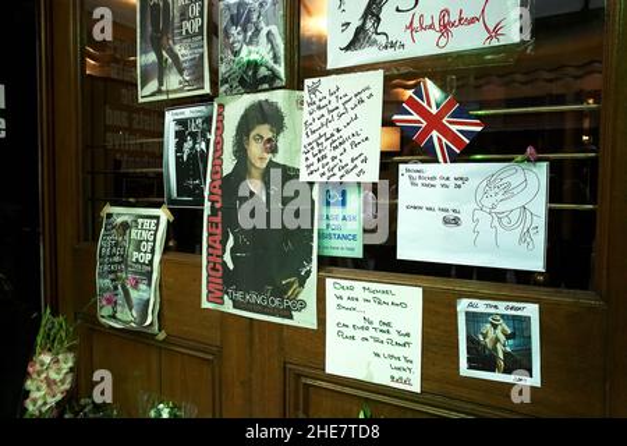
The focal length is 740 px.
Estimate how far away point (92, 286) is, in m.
1.931
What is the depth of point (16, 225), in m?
1.985
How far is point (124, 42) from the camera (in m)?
1.856
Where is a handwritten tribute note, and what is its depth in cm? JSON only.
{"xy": [474, 213], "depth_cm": 138.9}
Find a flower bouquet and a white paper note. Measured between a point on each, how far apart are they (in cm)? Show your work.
Flower bouquet: at (50, 368), depth: about 161.1 cm
White paper note: at (374, 332), depth: about 149.6 cm
Gap across the image: about 69.9 cm
Depth gap = 161.1 - 149.6 = 11.5 cm
Straight-line distance = sqrt(gap across the image^2 + depth gap^2) = sqrt(69.9^2 + 11.5^2) = 70.8 cm
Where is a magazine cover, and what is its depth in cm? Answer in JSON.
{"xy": [261, 213], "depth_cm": 161.3}
